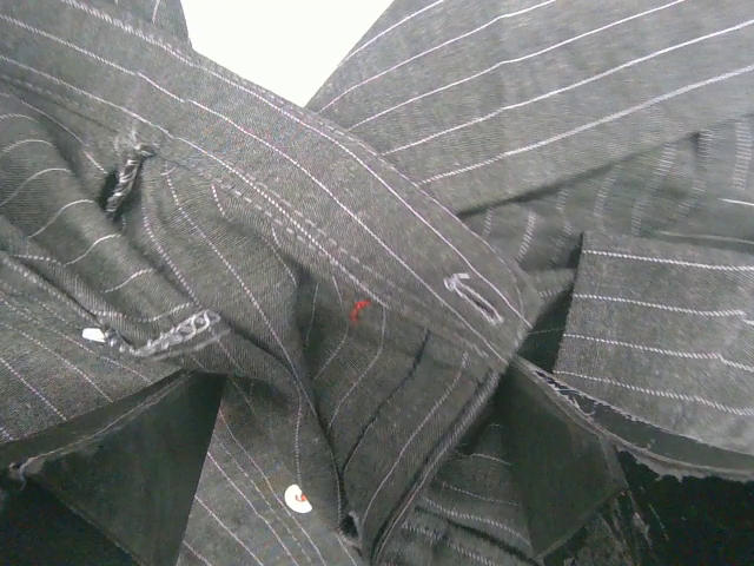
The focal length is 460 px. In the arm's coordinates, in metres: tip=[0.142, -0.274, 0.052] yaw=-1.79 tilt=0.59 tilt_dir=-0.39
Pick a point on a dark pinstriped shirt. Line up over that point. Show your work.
Dark pinstriped shirt: pixel (368, 324)
Spot straight below the gripper: (357, 364)
Gap right in the picture ≈ 0.000 m
Gap up in the picture ≈ 0.023 m
Picture right, in the arm's axes = (cos(yaw), sin(yaw)) = (cos(-1.79), sin(-1.79)) = (-0.217, -0.976)
Picture up, in the arm's axes = (-sin(yaw), cos(yaw)) = (0.976, -0.217)
Move = gap right × picture right + gap up × picture up = 0.000 × (-0.217, -0.976) + 0.023 × (0.976, -0.217) = (0.022, -0.005) m
Goal = tip + move = (0.142, -0.274) + (0.022, -0.005) = (0.164, -0.279) m
Distance to move = √(0.022² + (-0.005)²) = 0.023 m
Lined up to begin with (within 0.02 m)? 0.023 ≥ 0.02, so no
